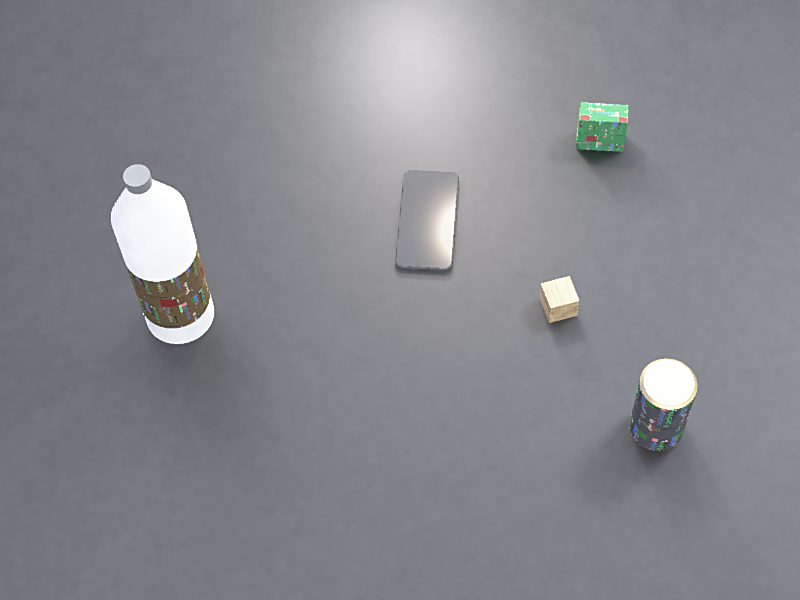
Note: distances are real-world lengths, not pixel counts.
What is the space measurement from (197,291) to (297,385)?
0.172 metres

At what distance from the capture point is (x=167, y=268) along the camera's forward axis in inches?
68.53

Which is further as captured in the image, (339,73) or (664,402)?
(339,73)

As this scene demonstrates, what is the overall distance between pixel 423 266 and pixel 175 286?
338mm

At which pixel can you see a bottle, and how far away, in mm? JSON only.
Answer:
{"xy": [162, 257], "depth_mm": 1718}

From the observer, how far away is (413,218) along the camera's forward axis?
6.465 feet

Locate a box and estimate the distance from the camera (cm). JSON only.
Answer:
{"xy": [602, 127], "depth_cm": 198.2}

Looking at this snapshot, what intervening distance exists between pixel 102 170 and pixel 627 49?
2.491 feet

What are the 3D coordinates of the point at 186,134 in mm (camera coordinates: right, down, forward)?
(-297, -230, 2062)

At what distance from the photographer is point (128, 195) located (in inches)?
65.56

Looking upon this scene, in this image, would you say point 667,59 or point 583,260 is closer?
point 583,260

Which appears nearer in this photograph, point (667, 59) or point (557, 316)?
point (557, 316)

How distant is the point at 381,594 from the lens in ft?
5.639

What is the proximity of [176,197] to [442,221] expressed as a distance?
0.407 meters

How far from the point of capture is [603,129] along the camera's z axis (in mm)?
1986

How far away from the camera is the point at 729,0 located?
2156mm

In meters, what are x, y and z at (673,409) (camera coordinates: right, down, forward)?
(0.313, 0.125, 1.698)

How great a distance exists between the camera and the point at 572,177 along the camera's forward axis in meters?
2.007

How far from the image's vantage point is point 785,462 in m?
1.788
